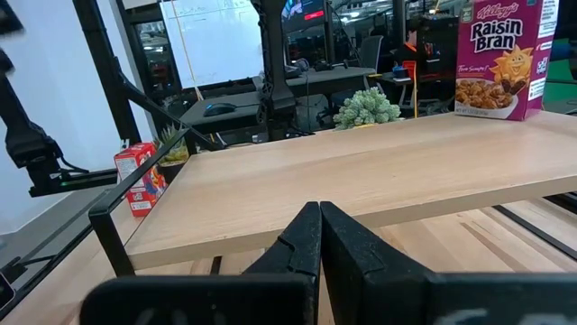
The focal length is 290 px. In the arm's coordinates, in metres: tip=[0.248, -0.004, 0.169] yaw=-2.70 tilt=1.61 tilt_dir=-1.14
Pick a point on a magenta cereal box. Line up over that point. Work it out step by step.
Magenta cereal box: at (506, 26)
Spot straight below the gripper: (329, 299)
Offset right in the picture ~ 0.213 m
Offset up in the picture ~ 0.219 m
Picture right, in the arm's axes = (cos(yaw), sin(yaw)) = (cos(-2.70), sin(-2.70)) = (-0.904, -0.427)
Picture up, in the arm's axes = (-sin(yaw), cos(yaw)) = (0.427, -0.904)
Move = offset right * picture right + offset up * picture up = 0.213 * (-0.904, -0.427) + 0.219 * (0.427, -0.904) = (-0.099, -0.289) m
Goal = tip + move = (0.248, -0.004) + (-0.099, -0.289) = (0.149, -0.293) m
Length of the move = sqrt((-0.099)**2 + (-0.289)**2) = 0.305 m
Lined up before moving (within 0.02 m)? 0.305 >= 0.02, so no
